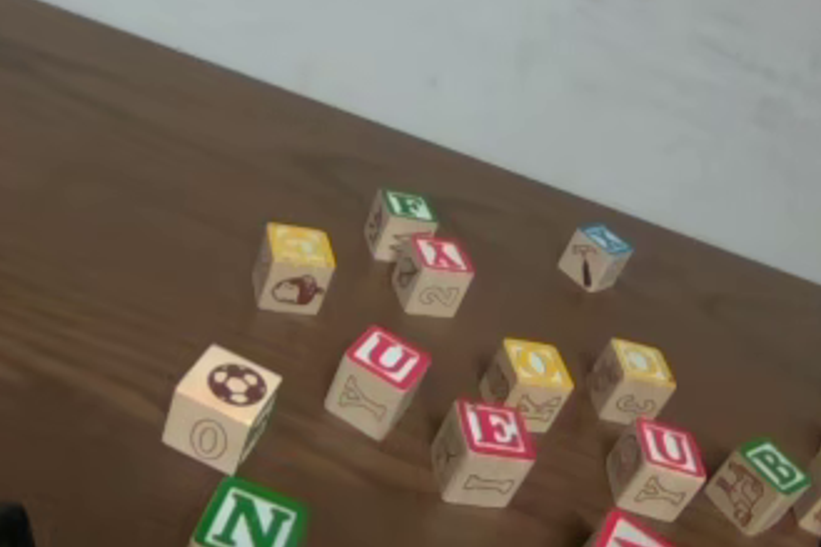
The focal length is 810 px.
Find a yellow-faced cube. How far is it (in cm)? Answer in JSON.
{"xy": [530, 385], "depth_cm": 36.6}
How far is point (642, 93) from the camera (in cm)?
60.1
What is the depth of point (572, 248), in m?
0.52
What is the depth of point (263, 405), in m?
0.29
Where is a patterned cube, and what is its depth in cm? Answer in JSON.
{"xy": [652, 463], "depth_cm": 34.9}
